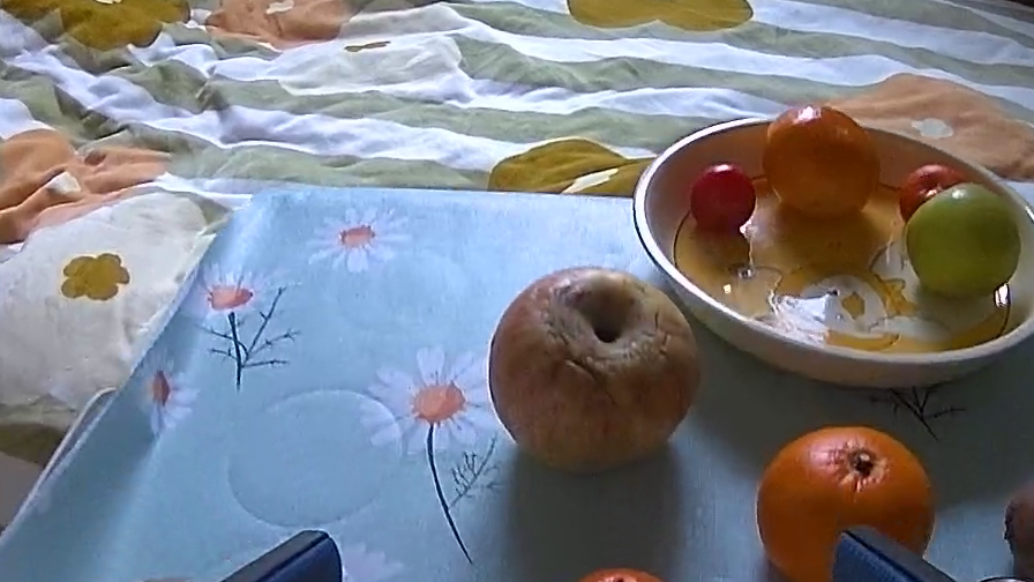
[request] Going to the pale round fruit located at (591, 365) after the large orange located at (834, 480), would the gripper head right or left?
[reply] left
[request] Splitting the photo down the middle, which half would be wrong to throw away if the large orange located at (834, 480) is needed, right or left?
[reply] right
